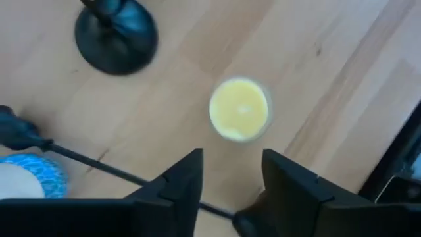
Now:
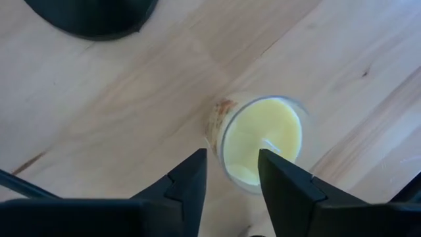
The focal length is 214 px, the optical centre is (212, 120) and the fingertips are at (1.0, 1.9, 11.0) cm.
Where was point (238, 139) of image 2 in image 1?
[221, 113]
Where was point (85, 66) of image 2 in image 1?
[123, 91]
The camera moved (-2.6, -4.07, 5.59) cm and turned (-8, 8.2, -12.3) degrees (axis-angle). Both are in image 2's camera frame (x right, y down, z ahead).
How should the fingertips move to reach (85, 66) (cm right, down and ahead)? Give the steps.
In image 1: (123, 91)
Lens distortion: small
Without the rotation = (123, 91) rotated by (8, -8.2, 12.3) degrees = (93, 32)
Parallax in y = 32 − 66 = -34 px
Pixels from centre = 32 − 120 = -88 px
Depth = (focal length × move down − pixels from centre × move ahead) ÷ parallax = (214 × (-4.07) − (-88) × 5.59) ÷ (-34) = (-870.98 − (-491.92)) ÷ (-34) = -379.06 ÷ (-34) = 11.1 cm
Right of the camera = (x − centre x) × depth ÷ focal length = (85 − 212) × 11.1 ÷ 214 = -6.6 cm
Down from the camera = (y − centre y) × depth ÷ focal length = (66 − 120) × 11.1 ÷ 214 = -2.8 cm
From the fingertips = (right, down, depth) − fingertips = (-6.6, -2.8, 11.1) − (1.0, 1.9, 11.0) = (-7.6, -4.7, 0.1) cm
Would closing now pinch that exact spot? no
